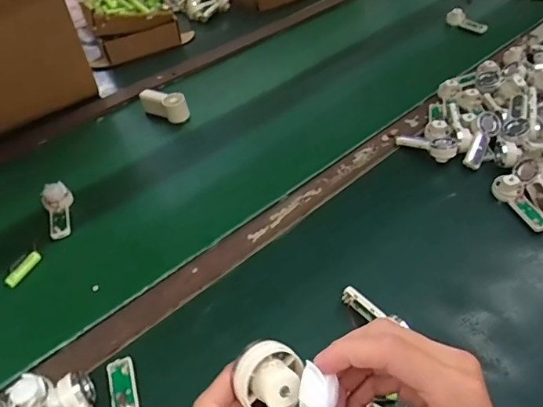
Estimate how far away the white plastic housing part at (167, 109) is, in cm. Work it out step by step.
Opposite edges: (141, 105), (189, 109)
Real span: about 8.6 cm
Span in pixels = sqrt((189 - 141)^2 + (109 - 105)^2) = 48 px
Focal length: about 460 px
Distance = focal length * real span / span in pixels = 460 * 8.6 / 48 = 82.4 cm
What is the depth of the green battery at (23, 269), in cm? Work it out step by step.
Opposite edges: (38, 252), (5, 285)
Real span: about 6.1 cm
Span in pixels = sqrt((38 - 5)^2 + (285 - 252)^2) = 47 px
Distance = focal length * real span / span in pixels = 460 * 6.1 / 47 = 59.7 cm
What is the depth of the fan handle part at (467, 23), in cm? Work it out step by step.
Opposite edges: (446, 14), (488, 27)
Real span: about 9.7 cm
Span in pixels = sqrt((488 - 446)^2 + (27 - 14)^2) = 44 px
Distance = focal length * real span / span in pixels = 460 * 9.7 / 44 = 101.4 cm
